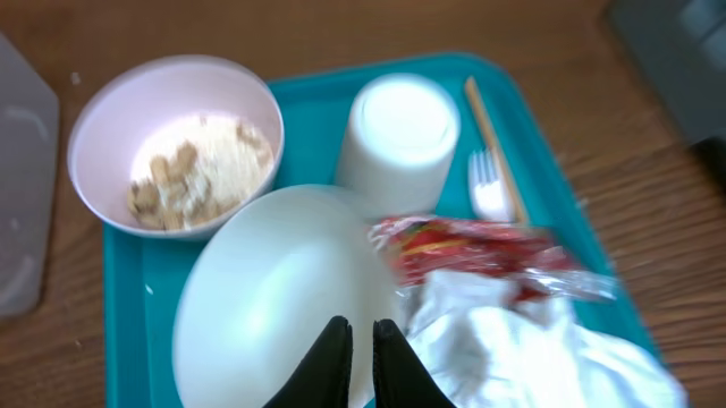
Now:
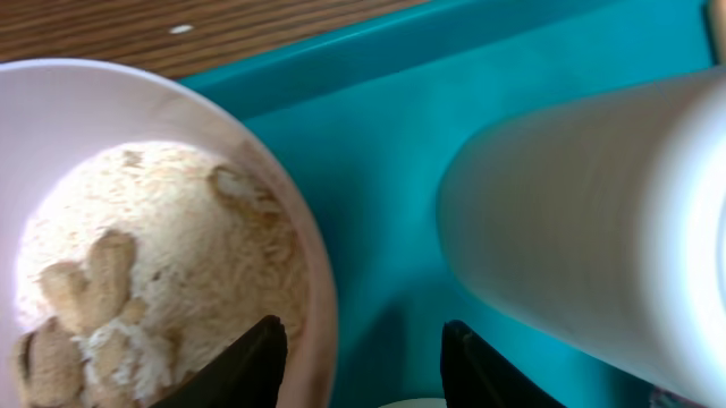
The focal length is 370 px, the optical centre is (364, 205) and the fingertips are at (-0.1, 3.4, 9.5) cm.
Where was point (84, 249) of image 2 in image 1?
[171, 151]
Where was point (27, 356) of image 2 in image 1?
[135, 189]
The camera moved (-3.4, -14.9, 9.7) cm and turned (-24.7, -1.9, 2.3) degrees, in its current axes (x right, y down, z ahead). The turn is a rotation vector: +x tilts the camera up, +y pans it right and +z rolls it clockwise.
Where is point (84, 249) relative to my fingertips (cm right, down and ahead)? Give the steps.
Match in image 1: (171, 151)
Lens distortion: small
With the camera's turn undone = (171, 151) rotated by (24.7, 1.9, -2.3) degrees = (149, -23)
Disparity in y = -23 - 249 = -272 px
Pixels from centre = -23 - 205 = -228 px
Depth = (focal length · move down - pixels from centre · move ahead) / disparity = (370 · (-14.9) - (-228) · 9.7) / (-272) = (-5513 - (-2211.6)) / (-272) = -3301.4 / (-272) = 12.1 cm
Right of the camera ≈ -9.3 cm
Down from the camera ≈ 1.5 cm
From the fingertips = (right, down, depth) - fingertips = (-9.3, 1.5, 12.1) - (-0.1, 3.4, 9.5) = (-9.2, -1.9, 2.6) cm
Would the fingertips close on that exact spot? no
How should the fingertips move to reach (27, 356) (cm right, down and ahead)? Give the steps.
Match in image 1: (135, 189)
Lens distortion: small
With the camera's turn undone = (135, 189) rotated by (24.7, 1.9, -2.3) degrees = (123, 28)
Disparity in y = 28 - 356 = -328 px
Pixels from centre = 28 - 205 = -177 px
Depth = (focal length · move down - pixels from centre · move ahead) / disparity = (370 · (-14.9) - (-177) · 9.7) / (-328) = (-5513 - (-1716.9)) / (-328) = -3796.1 / (-328) = 11.6 cm
Right of the camera = (x - centre x) · depth / focal length = (27 - 364) · 11.6 / 370 = -10.6 cm
Down from the camera = (y - centre y) · depth / focal length = (356 - 205) · 11.6 / 370 = 4.7 cm
From the fingertips = (right, down, depth) - fingertips = (-10.6, 4.7, 11.6) - (-0.1, 3.4, 9.5) = (-10.5, 1.3, 2.1) cm
Would the fingertips close on that exact spot? no
